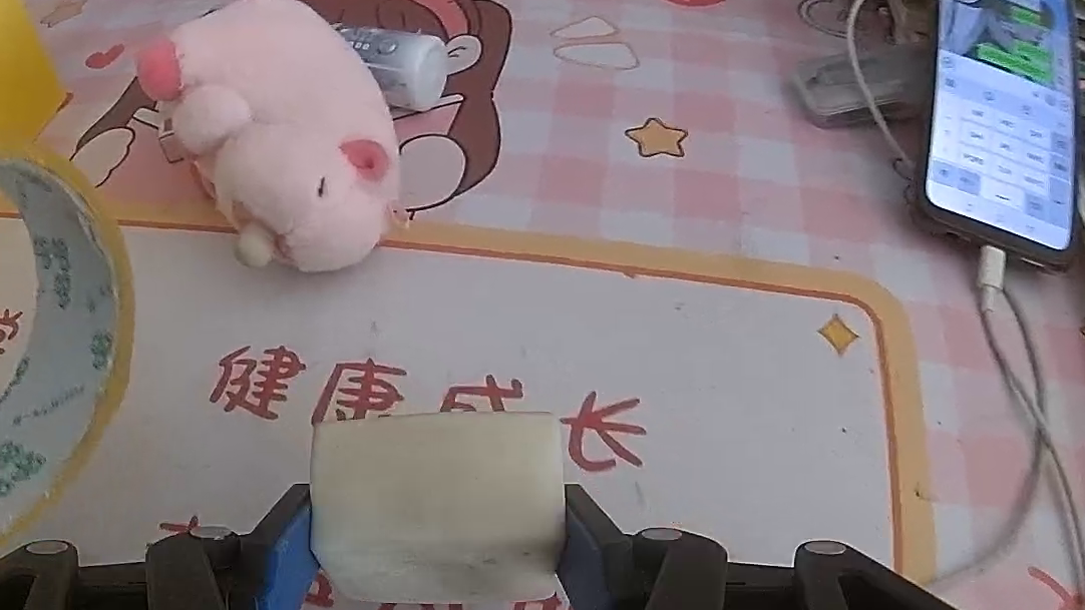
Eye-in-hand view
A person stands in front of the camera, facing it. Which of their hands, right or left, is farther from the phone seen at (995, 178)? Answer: right
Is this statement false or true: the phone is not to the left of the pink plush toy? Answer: true
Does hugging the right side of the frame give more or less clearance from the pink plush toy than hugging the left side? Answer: more
